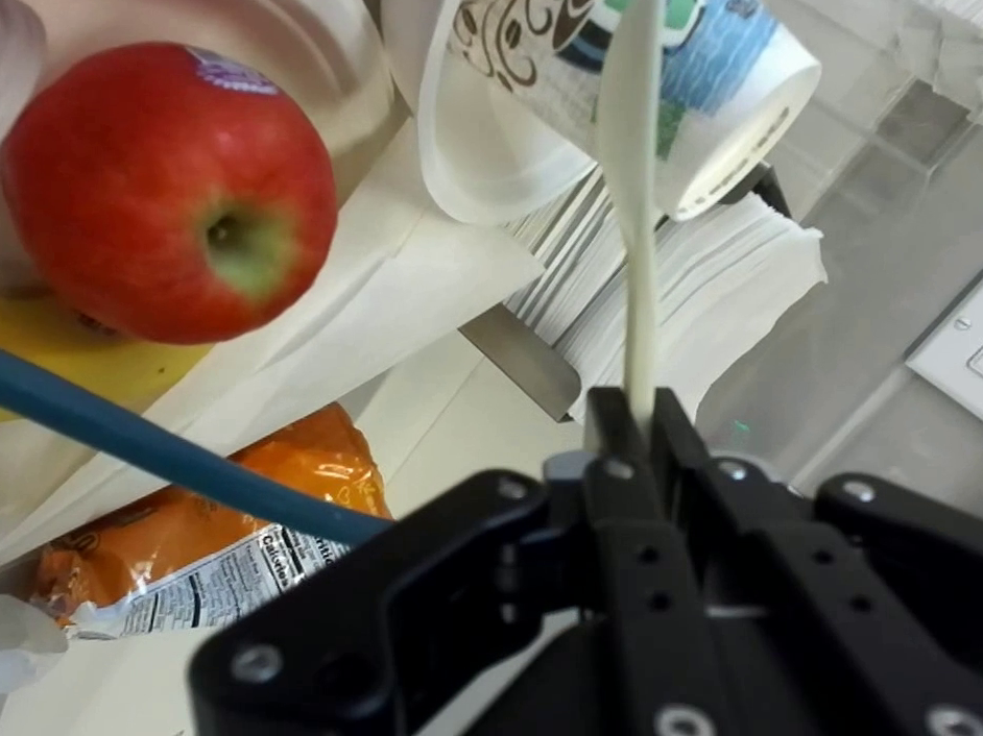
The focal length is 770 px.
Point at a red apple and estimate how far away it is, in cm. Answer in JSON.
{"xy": [173, 194], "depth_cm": 16.4}
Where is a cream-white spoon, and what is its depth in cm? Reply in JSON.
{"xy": [640, 245], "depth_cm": 15.1}
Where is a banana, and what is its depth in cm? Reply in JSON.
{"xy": [69, 350], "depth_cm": 21.2}
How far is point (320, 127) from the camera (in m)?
0.25
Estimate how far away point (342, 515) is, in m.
0.17
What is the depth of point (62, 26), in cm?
18.1
